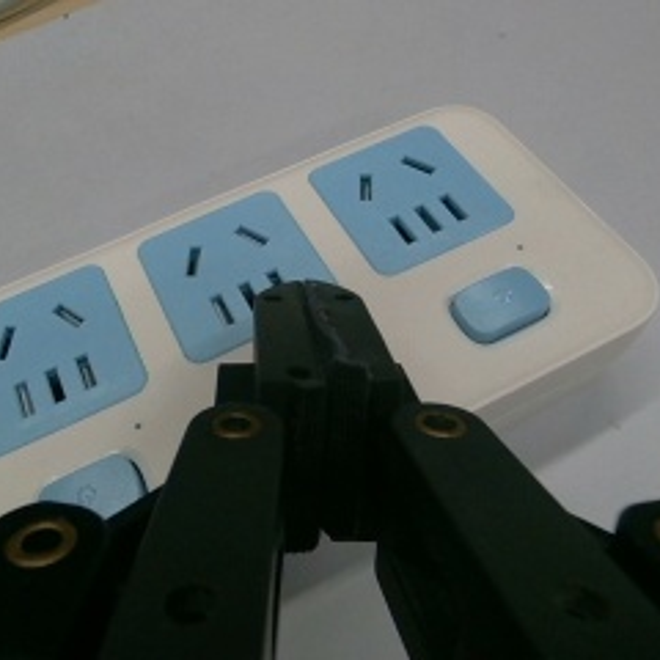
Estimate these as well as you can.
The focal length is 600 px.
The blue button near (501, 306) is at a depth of 11 cm.
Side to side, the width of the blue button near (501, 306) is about 1 cm.
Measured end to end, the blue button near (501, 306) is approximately 2 cm.
